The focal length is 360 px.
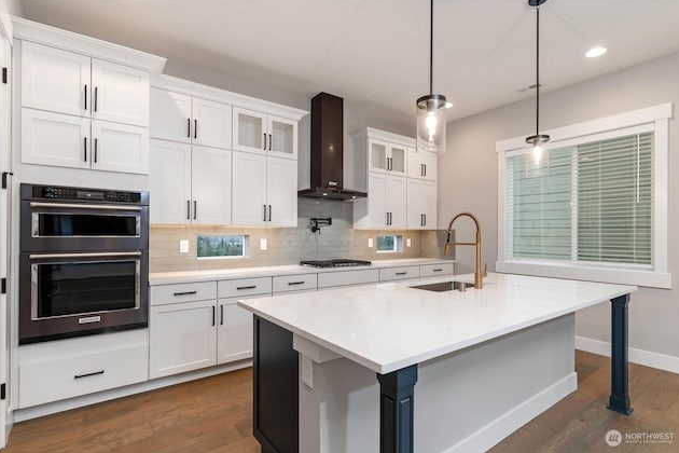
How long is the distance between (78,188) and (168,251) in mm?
1045

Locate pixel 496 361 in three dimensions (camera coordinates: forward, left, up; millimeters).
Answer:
(2078, -919, -793)

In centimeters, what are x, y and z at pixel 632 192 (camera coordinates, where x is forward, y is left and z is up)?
(348, -288, 33)

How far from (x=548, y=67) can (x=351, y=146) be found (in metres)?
2.26

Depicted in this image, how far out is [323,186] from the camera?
12.9 feet

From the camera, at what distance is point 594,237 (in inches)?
148

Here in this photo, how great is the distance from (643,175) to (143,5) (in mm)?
4535

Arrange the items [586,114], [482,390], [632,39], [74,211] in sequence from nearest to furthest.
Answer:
[482,390] → [74,211] → [632,39] → [586,114]

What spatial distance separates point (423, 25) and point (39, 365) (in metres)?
3.60

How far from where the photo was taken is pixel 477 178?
4.71 m

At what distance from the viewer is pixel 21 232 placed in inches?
87.8

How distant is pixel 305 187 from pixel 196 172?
135cm

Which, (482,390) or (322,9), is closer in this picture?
(482,390)

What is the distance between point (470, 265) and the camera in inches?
189

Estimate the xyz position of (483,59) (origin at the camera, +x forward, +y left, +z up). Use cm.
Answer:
(328, -133, 154)

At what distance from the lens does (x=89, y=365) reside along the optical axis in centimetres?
248

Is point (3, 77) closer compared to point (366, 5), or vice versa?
point (3, 77)

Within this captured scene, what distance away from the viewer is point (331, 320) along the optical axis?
1501 mm

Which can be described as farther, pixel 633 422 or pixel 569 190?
pixel 569 190

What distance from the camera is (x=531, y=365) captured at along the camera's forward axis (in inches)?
92.6

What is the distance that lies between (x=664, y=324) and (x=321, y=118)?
3897 millimetres

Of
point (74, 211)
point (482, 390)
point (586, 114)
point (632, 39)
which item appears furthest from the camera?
point (586, 114)

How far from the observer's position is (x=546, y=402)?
8.09 feet
